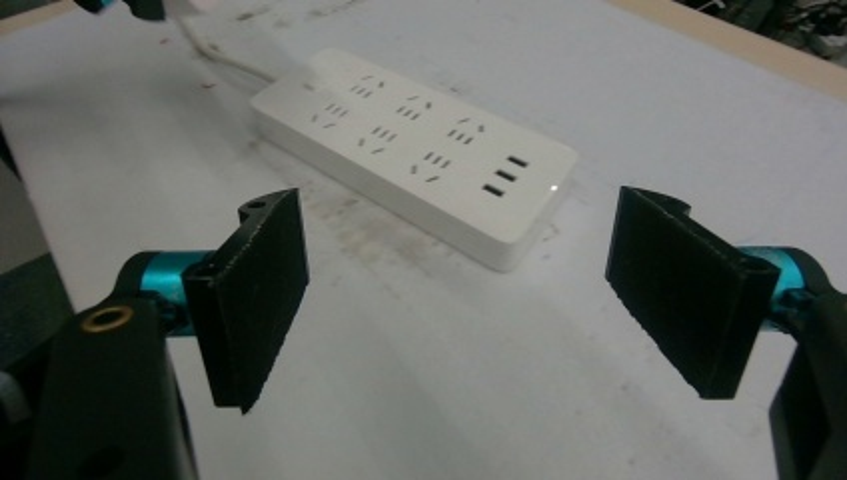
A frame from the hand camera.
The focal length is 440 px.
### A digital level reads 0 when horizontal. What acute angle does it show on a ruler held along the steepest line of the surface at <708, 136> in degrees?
0

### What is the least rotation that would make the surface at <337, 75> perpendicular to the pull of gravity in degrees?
0

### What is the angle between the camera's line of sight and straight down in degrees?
36

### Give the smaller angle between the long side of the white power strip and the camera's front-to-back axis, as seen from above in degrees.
51

